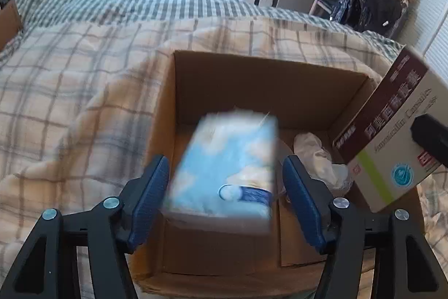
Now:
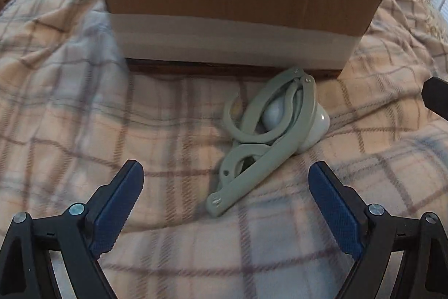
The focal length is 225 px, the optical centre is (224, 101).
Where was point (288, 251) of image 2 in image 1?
out of view
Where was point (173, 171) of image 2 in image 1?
out of view
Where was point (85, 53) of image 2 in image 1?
hidden
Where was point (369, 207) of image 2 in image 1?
on the gripper
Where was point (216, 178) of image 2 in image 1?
out of view
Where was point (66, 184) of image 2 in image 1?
out of view
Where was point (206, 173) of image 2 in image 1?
out of view
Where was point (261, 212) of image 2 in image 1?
out of view
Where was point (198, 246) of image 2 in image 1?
out of view
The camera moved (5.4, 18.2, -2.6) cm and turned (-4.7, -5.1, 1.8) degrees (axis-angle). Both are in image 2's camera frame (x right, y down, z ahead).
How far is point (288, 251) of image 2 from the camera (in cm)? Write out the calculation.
Match in image 1: out of view, so can't triangulate
Depth by eye ≈ 9.6 cm
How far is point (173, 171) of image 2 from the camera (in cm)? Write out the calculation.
Match in image 1: out of view, so can't triangulate
Depth by eye ≈ 15.4 cm
